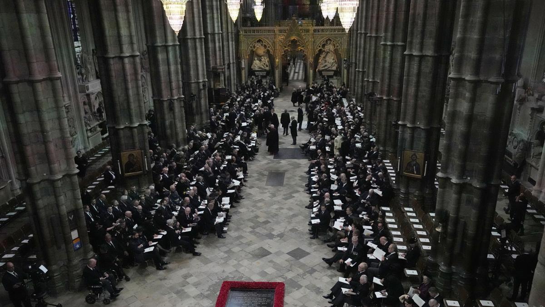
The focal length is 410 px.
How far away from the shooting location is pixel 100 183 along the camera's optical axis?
1634cm

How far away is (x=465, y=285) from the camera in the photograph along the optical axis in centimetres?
1009

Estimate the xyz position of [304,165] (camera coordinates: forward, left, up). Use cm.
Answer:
(2073, -159, -60)

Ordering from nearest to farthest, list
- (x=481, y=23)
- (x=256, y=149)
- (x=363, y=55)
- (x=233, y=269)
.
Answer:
1. (x=481, y=23)
2. (x=233, y=269)
3. (x=256, y=149)
4. (x=363, y=55)

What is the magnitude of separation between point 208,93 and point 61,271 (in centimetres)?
2005

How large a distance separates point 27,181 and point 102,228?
300 centimetres

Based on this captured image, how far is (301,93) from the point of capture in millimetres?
33062

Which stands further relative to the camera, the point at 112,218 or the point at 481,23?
the point at 112,218

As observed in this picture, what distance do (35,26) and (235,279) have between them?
27.1 ft

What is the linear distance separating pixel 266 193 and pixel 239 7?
610 inches

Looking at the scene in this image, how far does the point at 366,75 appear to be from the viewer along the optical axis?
990 inches

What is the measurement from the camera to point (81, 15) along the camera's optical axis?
20.2 m

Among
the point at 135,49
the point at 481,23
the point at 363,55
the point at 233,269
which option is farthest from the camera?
the point at 363,55

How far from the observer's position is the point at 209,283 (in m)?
11.5

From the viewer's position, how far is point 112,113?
15.6 metres

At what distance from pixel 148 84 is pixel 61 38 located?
876cm

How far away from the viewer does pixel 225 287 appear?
10977 mm

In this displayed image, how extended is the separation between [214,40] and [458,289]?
2418 cm

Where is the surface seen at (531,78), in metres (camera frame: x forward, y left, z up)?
(16.84, -10.60, 3.07)

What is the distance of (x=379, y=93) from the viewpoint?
19.7 meters

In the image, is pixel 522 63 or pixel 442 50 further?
pixel 522 63

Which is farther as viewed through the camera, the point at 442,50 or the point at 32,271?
the point at 442,50

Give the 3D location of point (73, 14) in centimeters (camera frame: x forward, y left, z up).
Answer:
(1981, 960, 670)
